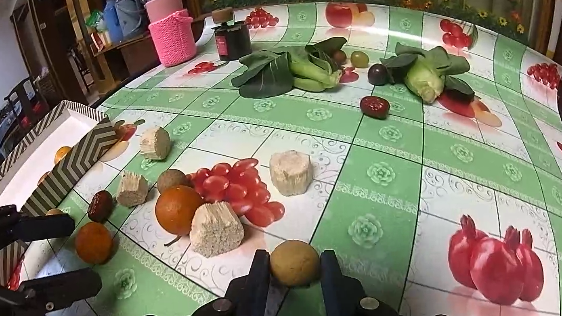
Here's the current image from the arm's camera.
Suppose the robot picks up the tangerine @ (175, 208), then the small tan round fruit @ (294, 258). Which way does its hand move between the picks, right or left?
Right.
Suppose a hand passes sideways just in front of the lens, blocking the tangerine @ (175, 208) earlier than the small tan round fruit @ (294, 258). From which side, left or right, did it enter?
Left.
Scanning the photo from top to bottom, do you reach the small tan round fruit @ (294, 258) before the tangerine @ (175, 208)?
No.
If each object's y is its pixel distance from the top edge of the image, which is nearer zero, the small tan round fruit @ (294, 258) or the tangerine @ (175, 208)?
The tangerine.
